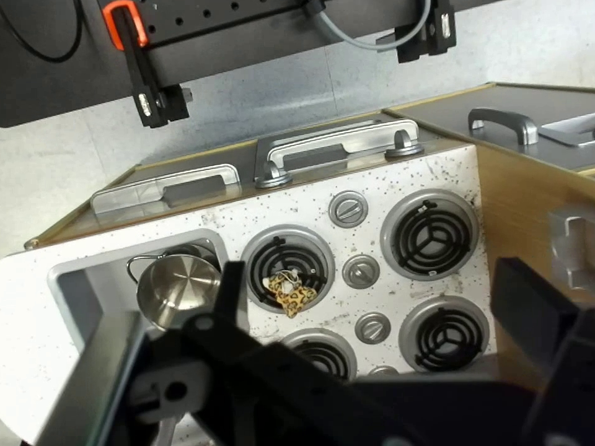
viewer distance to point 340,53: 106.4 cm.
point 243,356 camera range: 10.2 cm.
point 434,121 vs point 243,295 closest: Point 243,295.
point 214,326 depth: 11.4 cm.
